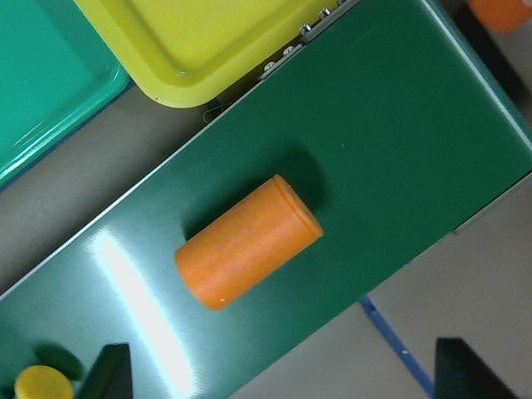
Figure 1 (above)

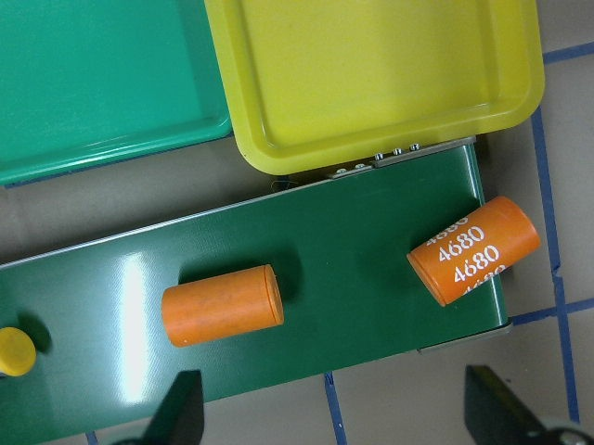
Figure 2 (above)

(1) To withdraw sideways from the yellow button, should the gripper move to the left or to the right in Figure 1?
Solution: Right.
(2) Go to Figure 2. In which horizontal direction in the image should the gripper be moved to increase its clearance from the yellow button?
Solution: Right.
